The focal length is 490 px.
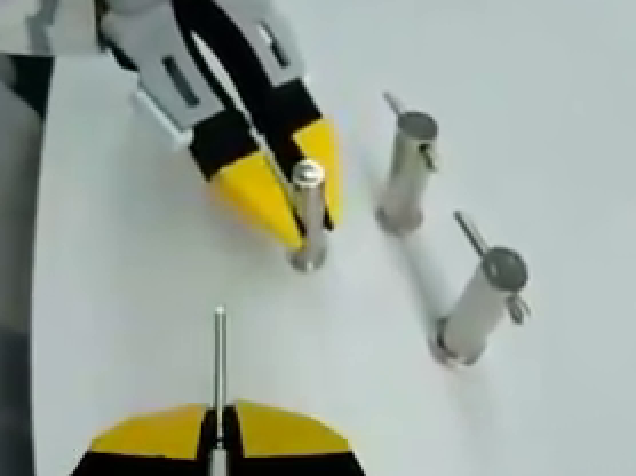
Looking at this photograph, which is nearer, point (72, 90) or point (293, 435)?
point (293, 435)

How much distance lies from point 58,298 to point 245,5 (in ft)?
0.574

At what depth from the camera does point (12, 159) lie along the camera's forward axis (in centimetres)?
27.1

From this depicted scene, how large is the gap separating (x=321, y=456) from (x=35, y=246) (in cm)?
22.6

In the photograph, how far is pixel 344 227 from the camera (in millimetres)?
254

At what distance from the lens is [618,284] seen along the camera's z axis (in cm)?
23.4

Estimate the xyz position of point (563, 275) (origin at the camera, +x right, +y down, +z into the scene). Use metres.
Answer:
(0.134, 0.022, 0.237)

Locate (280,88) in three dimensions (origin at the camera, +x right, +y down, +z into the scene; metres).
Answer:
(-0.016, -0.067, 0.210)

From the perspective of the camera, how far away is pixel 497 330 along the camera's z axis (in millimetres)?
221

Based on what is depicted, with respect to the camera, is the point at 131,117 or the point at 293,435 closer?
the point at 293,435

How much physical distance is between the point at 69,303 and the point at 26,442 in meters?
0.082

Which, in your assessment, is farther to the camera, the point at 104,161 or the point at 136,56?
the point at 104,161

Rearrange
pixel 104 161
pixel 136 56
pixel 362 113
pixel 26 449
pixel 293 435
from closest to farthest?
1. pixel 293 435
2. pixel 136 56
3. pixel 26 449
4. pixel 104 161
5. pixel 362 113

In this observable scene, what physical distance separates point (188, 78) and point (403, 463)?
185 millimetres

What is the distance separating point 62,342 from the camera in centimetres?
20.9

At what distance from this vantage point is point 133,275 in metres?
0.233

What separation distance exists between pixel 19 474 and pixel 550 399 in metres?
0.257

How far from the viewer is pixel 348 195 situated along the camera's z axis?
10.48 inches

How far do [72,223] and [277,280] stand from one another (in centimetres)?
12.4

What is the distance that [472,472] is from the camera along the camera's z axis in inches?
7.20

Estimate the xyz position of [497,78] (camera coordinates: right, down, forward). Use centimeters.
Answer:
(13.8, -11.2, 33.1)

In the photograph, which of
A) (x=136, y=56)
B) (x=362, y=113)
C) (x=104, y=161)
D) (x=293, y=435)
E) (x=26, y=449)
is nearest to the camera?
(x=293, y=435)

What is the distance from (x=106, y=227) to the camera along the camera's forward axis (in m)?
0.250
